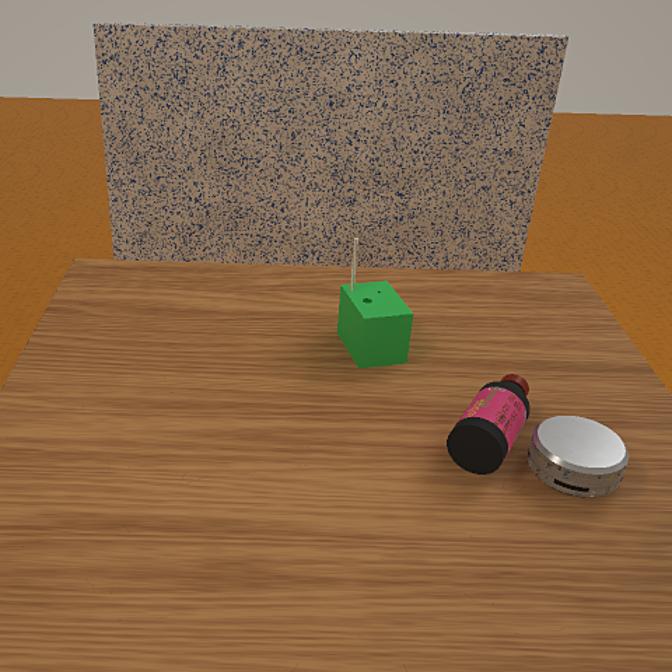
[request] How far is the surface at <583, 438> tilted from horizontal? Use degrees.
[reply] approx. 0 degrees
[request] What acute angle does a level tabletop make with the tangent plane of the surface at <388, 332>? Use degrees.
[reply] approx. 90 degrees
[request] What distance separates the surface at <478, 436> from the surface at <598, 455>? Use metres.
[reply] approx. 0.11 meters
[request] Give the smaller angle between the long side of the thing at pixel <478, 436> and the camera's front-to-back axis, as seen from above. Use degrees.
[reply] approx. 26 degrees
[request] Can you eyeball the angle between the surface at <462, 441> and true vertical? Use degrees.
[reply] approx. 0 degrees
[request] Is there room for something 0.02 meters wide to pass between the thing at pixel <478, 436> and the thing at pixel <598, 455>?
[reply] no
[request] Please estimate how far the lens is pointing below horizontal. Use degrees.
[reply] approx. 31 degrees
